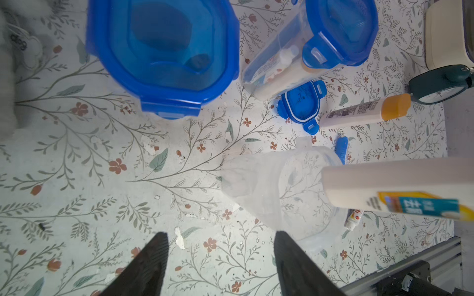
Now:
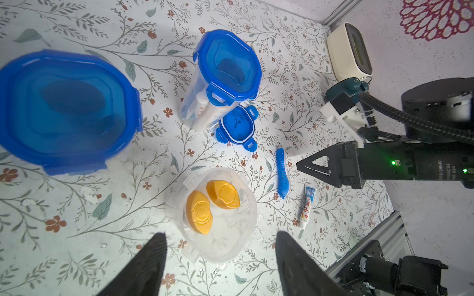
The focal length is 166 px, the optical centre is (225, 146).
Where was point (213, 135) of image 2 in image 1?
[273, 107]
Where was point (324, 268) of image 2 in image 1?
[362, 275]
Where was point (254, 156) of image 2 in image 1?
[312, 140]
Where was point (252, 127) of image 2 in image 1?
[317, 107]
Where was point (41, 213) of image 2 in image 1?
[105, 153]
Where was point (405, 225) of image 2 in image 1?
[463, 254]
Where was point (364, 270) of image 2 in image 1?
[406, 289]
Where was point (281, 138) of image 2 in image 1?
[346, 126]
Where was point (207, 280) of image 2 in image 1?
[245, 253]
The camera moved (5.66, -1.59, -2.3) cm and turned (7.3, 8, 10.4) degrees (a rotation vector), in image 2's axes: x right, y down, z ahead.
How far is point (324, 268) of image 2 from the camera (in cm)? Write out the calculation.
Same point in image 1: (362, 275)
Lens distortion: small, but non-square pixels can throw off triangulation
Depth by eye ≈ 37.6 cm
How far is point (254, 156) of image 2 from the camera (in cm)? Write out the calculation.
Same point in image 1: (312, 140)
Lens distortion: small
Corrected for the turn = (312, 140) rotated by (-7.3, -8, -10.4) degrees = (284, 148)
Parallax in x = 284 - 254 = 30 px
Pixels from centre = 284 - 225 = 59 px
Depth = (focal length * move right - pixels from centre * move ahead) / parallax = (166 * 5.66 - 59 * (-2.3)) / 30 = (939.56 - (-135.7)) / 30 = 1075.26 / 30 = 35.8 cm
